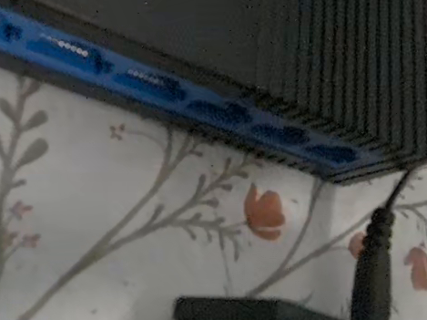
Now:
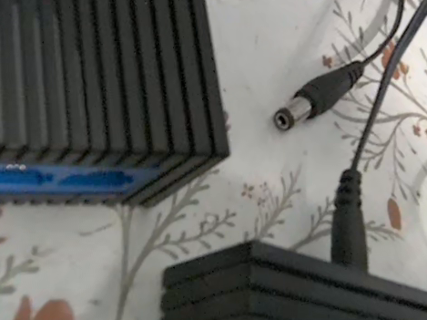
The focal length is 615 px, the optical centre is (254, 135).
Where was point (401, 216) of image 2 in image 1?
out of view
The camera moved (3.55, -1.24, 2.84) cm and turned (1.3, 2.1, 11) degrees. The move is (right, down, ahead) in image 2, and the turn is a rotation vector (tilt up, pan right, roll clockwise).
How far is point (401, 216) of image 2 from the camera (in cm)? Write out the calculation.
Same point in image 1: out of view, so can't triangulate
Depth by eye ≈ 17.6 cm
